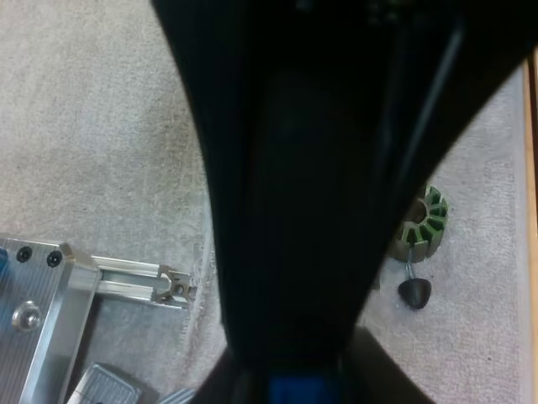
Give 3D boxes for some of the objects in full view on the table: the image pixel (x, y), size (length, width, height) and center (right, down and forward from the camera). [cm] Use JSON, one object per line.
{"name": "small silver metal part", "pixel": [163, 285], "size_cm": [6.3, 2.5, 2.3], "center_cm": [-8.4, 5.6, 34.7]}

